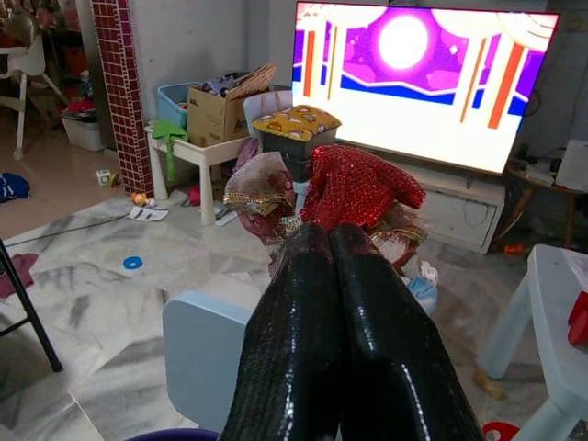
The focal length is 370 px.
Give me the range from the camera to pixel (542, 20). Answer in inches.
54.6 inches
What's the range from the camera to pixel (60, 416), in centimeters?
96.7 centimeters
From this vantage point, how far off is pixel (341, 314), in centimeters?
6.2 centimeters
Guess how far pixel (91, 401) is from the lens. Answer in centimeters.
100.3 centimeters
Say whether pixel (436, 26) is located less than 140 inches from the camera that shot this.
yes
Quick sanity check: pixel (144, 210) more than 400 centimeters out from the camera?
no
